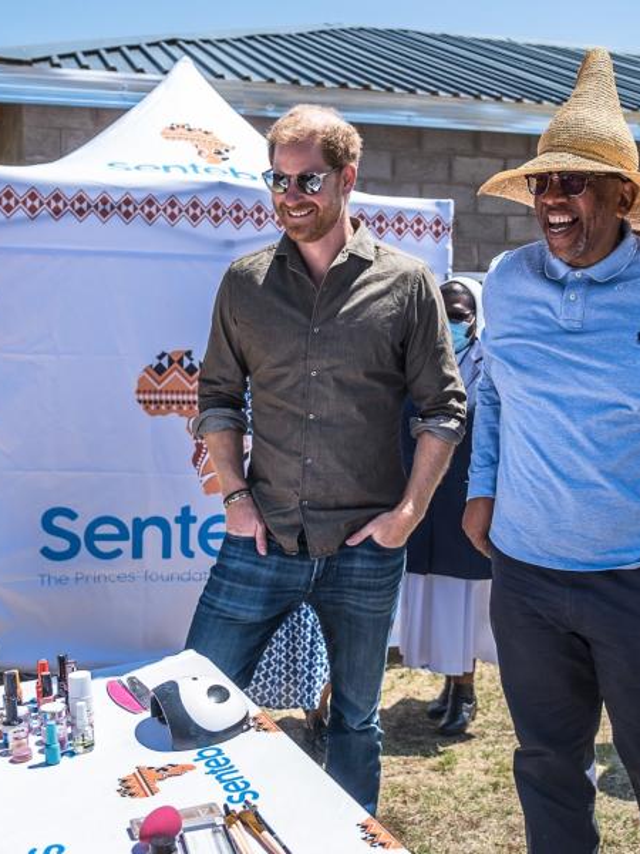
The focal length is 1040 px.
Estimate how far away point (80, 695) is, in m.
2.213
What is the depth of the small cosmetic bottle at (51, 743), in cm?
208.4
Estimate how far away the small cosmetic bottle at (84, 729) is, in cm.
215.2
